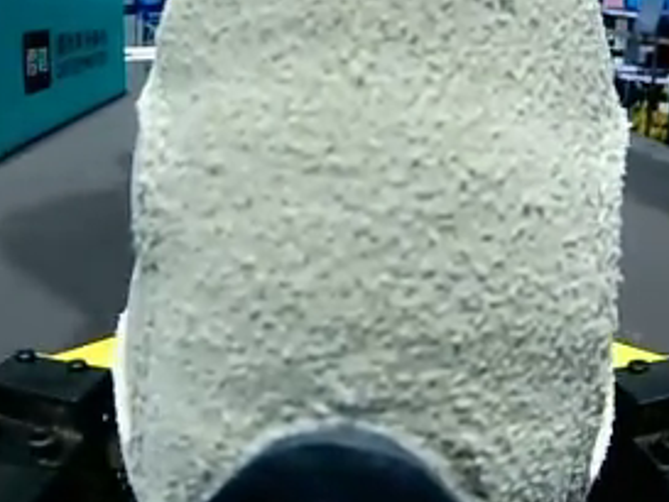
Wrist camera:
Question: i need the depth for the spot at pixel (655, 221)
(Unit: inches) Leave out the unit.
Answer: 10.5

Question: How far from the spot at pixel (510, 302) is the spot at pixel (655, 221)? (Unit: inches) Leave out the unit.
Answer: 10.7

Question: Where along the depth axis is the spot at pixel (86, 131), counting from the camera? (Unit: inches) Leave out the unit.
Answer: 18.0

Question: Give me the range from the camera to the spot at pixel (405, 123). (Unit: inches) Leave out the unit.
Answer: 2.1

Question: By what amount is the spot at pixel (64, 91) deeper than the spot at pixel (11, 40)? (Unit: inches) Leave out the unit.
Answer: 4.6

